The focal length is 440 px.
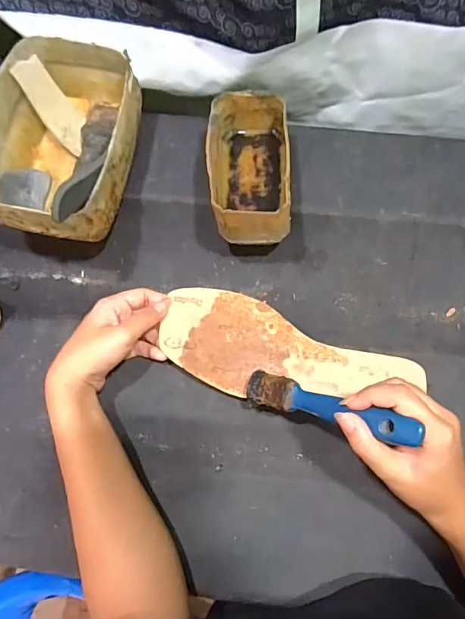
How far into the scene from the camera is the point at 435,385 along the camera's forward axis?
1.265 ft

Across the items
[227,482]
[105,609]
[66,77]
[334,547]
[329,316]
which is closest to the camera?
[105,609]

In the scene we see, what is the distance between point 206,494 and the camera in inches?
15.34

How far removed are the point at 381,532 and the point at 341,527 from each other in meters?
0.035

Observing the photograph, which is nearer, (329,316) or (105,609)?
(105,609)

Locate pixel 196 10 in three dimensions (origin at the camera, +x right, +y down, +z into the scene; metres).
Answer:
(-0.035, -0.341, 0.564)

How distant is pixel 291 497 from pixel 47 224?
330mm

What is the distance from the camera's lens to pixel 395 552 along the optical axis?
13.56 inches

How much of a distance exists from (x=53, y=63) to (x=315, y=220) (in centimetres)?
30.3

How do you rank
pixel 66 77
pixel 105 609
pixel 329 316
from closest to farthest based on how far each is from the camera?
pixel 105 609 → pixel 329 316 → pixel 66 77

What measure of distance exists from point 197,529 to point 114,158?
340 mm

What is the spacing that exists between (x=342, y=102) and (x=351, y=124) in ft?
0.130

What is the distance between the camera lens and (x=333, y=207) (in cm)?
46.1

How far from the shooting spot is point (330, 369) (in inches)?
15.57

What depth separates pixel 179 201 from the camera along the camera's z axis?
0.482 meters

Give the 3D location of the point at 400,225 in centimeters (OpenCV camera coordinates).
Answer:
(17.4, -8.3, 44.6)

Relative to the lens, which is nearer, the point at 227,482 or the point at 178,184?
the point at 227,482

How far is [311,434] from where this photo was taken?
0.387 m

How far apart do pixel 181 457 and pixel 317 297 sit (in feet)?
0.695

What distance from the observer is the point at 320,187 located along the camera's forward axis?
46.7cm

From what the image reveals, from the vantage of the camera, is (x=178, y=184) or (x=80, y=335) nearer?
(x=80, y=335)

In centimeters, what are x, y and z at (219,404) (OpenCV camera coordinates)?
(-0.9, 9.2, 41.3)

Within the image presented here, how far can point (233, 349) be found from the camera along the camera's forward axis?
0.404 m
